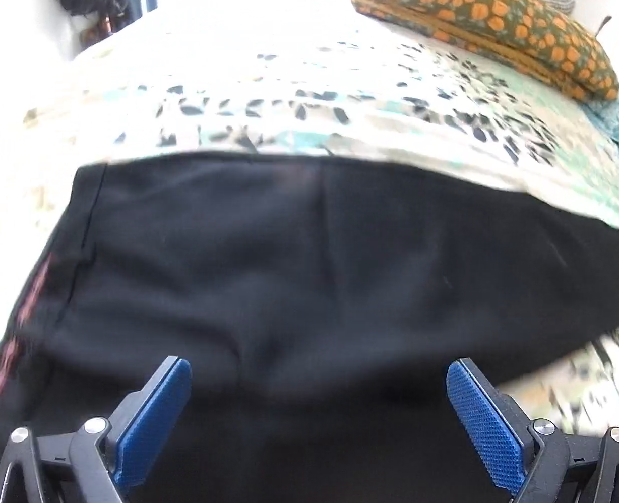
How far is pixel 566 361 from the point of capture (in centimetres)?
16.6

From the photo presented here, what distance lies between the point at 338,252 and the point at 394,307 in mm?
47

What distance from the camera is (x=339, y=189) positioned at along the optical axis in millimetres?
227

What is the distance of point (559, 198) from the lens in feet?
0.999

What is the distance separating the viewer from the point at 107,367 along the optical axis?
12.0cm

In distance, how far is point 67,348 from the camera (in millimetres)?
120

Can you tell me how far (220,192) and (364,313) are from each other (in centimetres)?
12.6

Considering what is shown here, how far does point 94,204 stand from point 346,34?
22.88 inches

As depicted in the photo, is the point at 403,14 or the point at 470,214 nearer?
the point at 470,214

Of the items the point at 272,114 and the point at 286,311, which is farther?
the point at 272,114

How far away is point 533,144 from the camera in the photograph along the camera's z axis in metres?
0.396

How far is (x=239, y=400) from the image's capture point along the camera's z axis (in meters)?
0.129

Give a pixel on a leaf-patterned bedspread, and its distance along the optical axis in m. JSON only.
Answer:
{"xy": [321, 104], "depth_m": 0.310}

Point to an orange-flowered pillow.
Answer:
[487,18]

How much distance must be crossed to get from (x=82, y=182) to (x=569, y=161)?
696 mm

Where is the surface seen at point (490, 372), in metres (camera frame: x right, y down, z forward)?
(0.109, 0.071, 0.154)

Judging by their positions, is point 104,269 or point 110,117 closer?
point 104,269

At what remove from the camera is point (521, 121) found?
446 mm

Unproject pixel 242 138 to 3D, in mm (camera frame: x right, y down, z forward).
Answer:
(-60, -102, 263)
